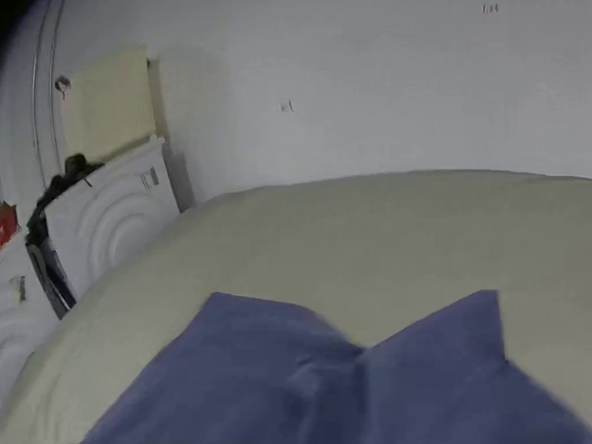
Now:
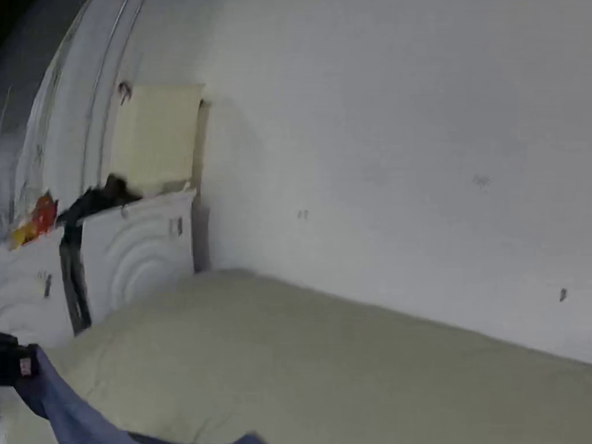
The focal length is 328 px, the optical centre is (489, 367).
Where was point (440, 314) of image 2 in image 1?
[469, 162]
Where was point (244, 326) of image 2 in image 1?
[230, 229]
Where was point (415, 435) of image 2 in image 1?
[478, 257]
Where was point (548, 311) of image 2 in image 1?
out of view
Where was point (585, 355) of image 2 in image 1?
out of view
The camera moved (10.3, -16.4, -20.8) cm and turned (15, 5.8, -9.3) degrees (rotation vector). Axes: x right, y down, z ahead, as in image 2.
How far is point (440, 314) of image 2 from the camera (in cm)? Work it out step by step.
Same point in image 1: (469, 162)
Lens distortion: too large to triangulate
Depth by eye ≈ 110.9 cm
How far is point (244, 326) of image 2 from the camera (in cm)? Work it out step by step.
Same point in image 1: (230, 229)
Lens distortion: too large to triangulate
Depth by eye ≈ 83.3 cm
